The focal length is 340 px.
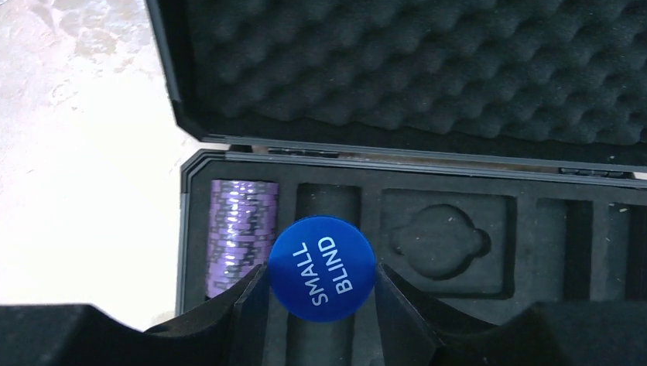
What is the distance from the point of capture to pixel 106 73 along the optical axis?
9.77 inches

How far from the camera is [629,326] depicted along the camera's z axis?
0.104ft

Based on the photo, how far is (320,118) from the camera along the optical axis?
8.09 inches

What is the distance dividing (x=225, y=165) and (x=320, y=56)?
84mm

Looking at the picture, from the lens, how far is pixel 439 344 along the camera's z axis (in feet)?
0.200

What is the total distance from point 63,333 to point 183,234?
17.9cm

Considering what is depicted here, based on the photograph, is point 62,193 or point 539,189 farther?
point 62,193

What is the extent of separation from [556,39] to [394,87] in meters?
0.089

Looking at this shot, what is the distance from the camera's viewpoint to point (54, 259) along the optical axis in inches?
9.71

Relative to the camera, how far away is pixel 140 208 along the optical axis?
0.821 feet

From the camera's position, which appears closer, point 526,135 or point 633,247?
point 526,135

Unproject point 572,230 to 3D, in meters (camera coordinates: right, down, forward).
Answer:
(0.178, 0.034, 0.234)

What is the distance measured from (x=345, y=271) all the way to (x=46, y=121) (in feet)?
0.815

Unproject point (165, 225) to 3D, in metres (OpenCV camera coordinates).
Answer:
(-0.118, 0.032, 0.252)

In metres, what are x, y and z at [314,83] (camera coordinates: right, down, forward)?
(-0.005, -0.057, 0.193)

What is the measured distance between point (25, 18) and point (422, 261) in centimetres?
33.2

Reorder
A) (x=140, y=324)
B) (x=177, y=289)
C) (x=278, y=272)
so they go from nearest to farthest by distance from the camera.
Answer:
(x=278, y=272) → (x=177, y=289) → (x=140, y=324)

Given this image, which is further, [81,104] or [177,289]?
[81,104]

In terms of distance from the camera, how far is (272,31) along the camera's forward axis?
17.4 cm

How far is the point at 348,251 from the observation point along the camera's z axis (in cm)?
14.6

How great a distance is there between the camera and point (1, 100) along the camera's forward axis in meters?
0.243

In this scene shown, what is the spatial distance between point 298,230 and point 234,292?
0.161 feet

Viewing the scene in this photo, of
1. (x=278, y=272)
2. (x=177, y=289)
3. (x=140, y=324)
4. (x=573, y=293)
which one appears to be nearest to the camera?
(x=278, y=272)
